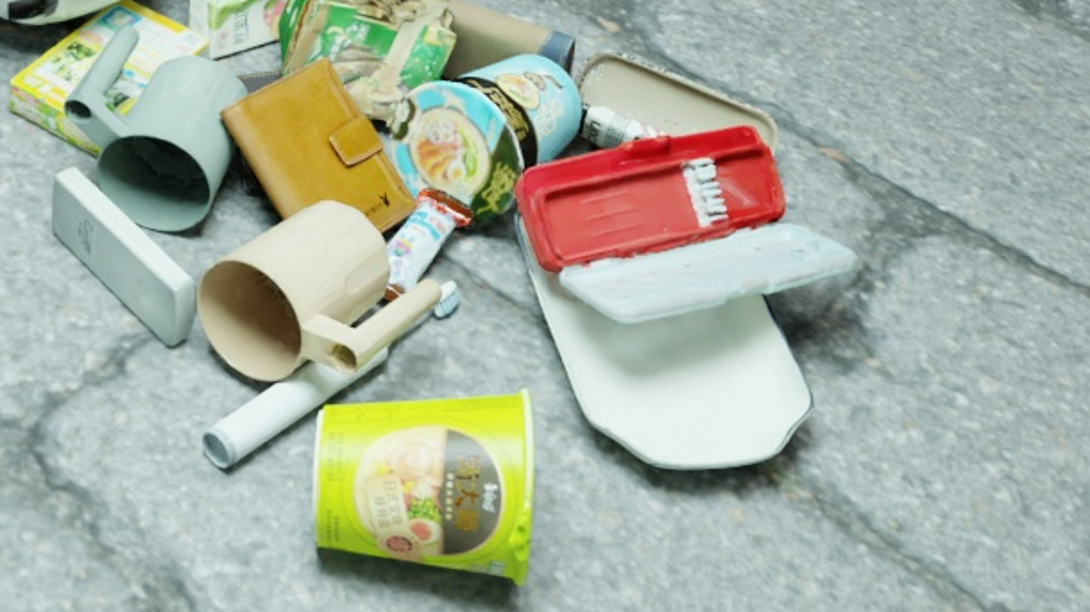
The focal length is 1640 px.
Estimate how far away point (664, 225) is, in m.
1.08
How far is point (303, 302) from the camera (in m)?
1.00
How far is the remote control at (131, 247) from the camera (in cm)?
107.5
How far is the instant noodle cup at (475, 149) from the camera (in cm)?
119.5
